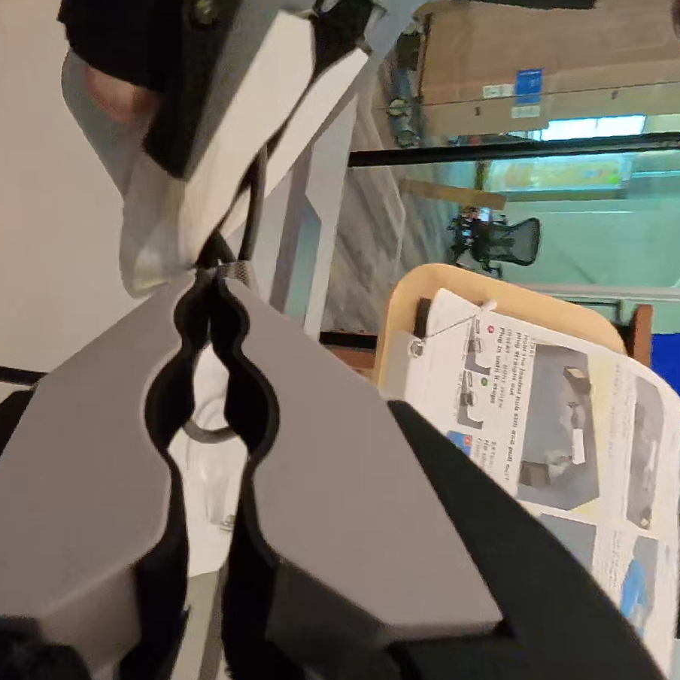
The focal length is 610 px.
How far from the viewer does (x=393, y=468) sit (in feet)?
0.282

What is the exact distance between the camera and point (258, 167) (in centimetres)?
16.1

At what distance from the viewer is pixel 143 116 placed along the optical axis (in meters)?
0.139

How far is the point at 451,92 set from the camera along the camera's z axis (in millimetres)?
3911

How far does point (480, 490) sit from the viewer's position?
86 mm

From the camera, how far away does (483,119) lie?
4.169m

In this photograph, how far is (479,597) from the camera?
7.1 centimetres
